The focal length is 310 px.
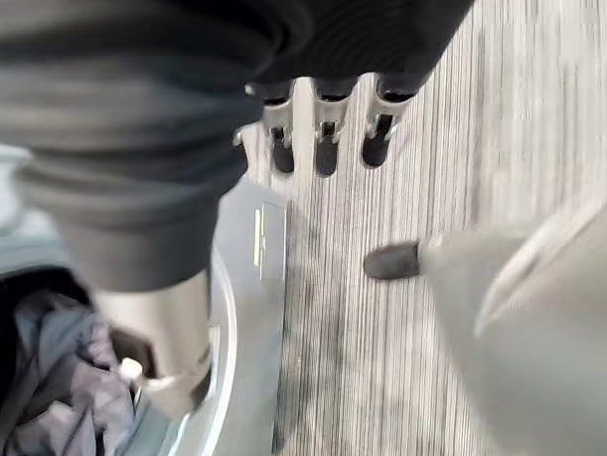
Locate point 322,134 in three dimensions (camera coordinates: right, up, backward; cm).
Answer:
(1.0, 4.8, -16.4)

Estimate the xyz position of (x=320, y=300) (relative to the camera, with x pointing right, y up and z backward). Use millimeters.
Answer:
(31, -133, -568)

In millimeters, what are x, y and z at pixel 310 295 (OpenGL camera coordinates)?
(13, -126, -574)

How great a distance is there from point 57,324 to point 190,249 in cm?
31.0

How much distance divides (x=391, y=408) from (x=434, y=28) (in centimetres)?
57.2

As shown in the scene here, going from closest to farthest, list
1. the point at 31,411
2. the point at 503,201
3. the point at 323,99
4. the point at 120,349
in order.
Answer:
the point at 120,349 < the point at 323,99 < the point at 31,411 < the point at 503,201

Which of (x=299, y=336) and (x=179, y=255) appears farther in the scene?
(x=299, y=336)

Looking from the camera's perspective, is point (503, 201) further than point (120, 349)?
Yes

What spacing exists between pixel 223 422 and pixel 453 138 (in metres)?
0.546

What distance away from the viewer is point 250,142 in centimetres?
63.7

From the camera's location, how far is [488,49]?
54.2cm

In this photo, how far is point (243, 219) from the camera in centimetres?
43.4

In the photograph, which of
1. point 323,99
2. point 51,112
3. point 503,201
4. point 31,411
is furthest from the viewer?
point 503,201

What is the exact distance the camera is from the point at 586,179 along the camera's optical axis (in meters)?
0.473

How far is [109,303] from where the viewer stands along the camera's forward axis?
0.059 meters

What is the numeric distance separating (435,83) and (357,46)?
570 millimetres

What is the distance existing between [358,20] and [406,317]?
52.3 centimetres

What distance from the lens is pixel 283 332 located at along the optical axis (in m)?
0.577

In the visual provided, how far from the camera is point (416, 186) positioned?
547mm

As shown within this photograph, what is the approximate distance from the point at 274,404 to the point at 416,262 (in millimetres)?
352

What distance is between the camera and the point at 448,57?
0.558 meters

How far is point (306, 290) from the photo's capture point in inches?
22.71

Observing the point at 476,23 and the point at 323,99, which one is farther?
the point at 476,23
